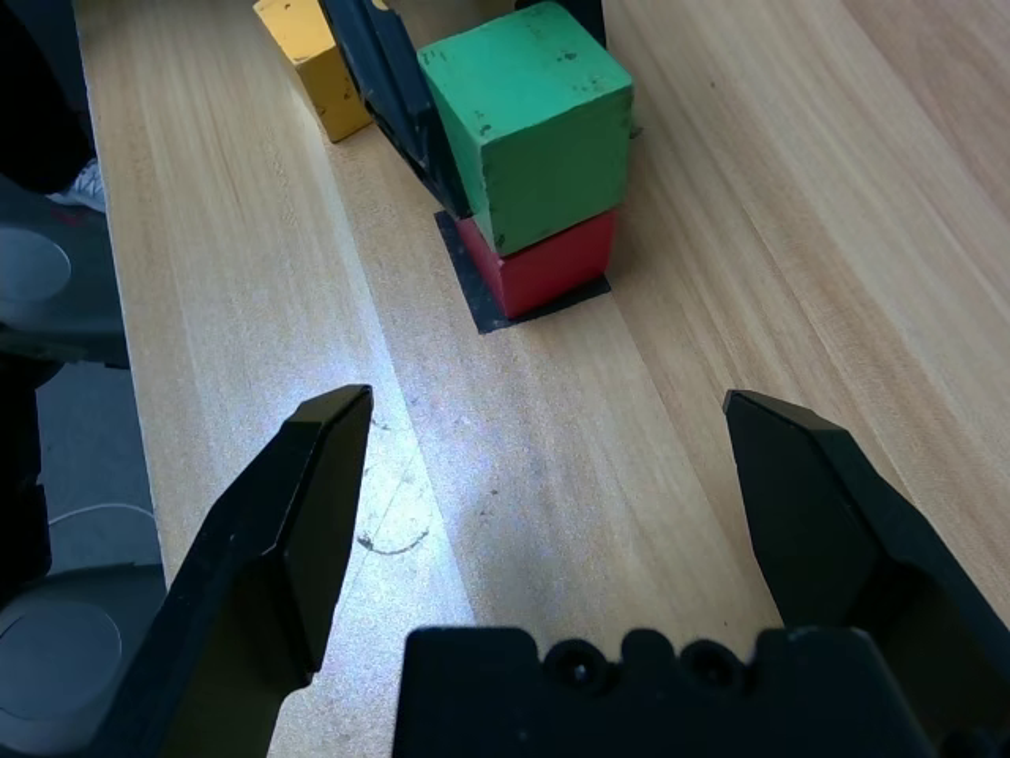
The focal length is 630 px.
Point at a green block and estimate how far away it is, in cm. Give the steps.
Position in the image: (531, 95)
Edge pixels: (453, 154), (632, 90)
Size in the image = √((632 - 453)² + (154 - 90)²) = 190 px
Actual size ≈ 4.5 cm
Depth = focal length · actual size / size in the image = 630 · 4.5 / 190 = 14.9 cm
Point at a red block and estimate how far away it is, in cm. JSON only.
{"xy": [524, 280], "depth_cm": 19.7}
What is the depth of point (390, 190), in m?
0.24
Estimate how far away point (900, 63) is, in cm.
24.0
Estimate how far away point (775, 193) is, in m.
0.23
